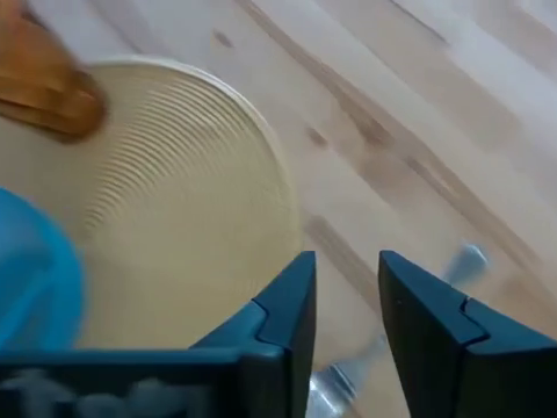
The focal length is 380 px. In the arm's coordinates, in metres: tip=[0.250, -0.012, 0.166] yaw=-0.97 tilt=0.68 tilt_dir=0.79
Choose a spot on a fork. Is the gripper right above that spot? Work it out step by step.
Fork: pixel (463, 264)
Going straight down, the gripper lands at: (370, 305)
Error right in the picture ~ 0.069 m
Error up in the picture ~ 0.030 m
Picture right, in the arm's axes = (cos(yaw), sin(yaw)) = (cos(-0.97), sin(-0.97)) = (0.565, -0.825)
Picture up, in the arm's axes = (-sin(yaw), cos(yaw)) = (0.825, 0.565)
Move = error right * picture right + error up * picture up = 0.069 * (0.565, -0.825) + 0.030 * (0.825, 0.565) = (0.064, -0.040) m
Target = tip + move = (0.250, -0.012) + (0.064, -0.040) = (0.314, -0.052) m
Length of the move = sqrt(0.064**2 + (-0.040)**2) = 0.075 m
Lined up (within 0.02 m)? 0.075 >= 0.02, so no
